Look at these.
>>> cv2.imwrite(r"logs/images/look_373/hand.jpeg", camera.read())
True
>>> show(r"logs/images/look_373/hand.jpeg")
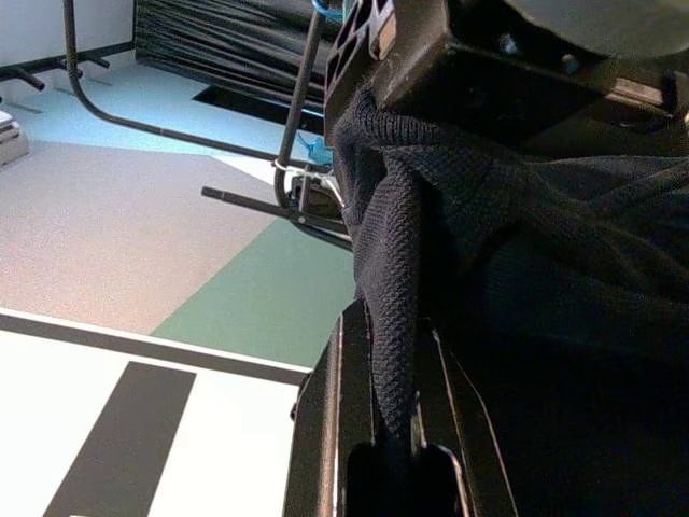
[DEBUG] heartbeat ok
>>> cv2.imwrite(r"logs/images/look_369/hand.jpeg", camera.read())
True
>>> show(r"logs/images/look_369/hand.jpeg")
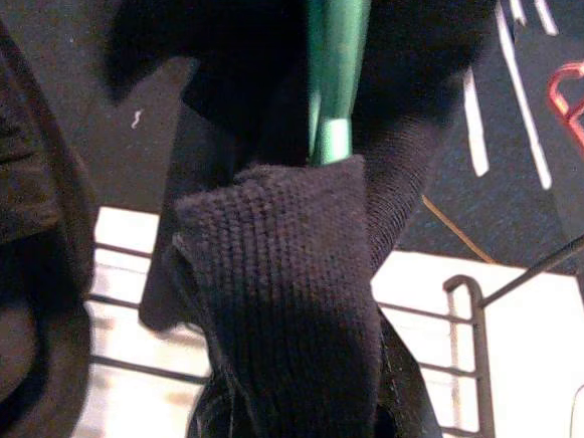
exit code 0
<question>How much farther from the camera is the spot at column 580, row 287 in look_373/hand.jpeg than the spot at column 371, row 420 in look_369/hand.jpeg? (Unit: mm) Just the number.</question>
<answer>33</answer>
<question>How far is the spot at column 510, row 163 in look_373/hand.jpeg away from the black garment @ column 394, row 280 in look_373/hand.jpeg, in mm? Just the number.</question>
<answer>33</answer>
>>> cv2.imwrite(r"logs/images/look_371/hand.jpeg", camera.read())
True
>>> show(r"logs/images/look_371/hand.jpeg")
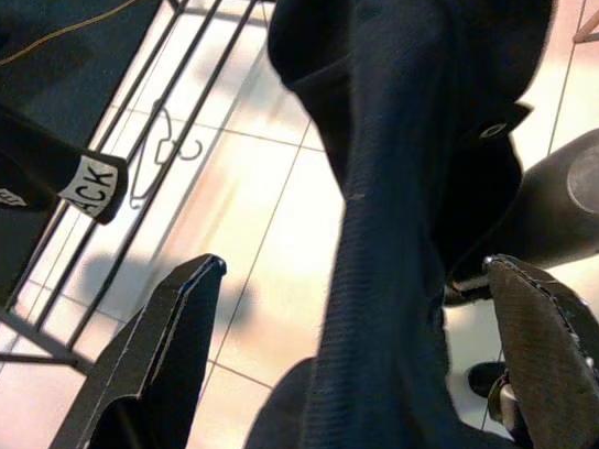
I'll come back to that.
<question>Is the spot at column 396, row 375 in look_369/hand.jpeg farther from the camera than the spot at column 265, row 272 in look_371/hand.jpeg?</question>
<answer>no</answer>
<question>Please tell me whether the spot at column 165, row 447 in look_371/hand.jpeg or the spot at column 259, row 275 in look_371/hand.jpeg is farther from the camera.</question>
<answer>spot at column 259, row 275 in look_371/hand.jpeg</answer>
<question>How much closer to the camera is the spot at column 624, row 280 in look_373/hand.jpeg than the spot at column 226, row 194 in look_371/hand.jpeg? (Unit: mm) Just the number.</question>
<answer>1032</answer>
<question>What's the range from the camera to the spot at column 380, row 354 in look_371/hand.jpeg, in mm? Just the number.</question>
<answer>78</answer>
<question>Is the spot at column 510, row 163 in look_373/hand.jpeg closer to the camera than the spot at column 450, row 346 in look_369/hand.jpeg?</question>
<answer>yes</answer>
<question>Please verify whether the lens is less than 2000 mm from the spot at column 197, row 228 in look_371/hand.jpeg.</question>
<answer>yes</answer>
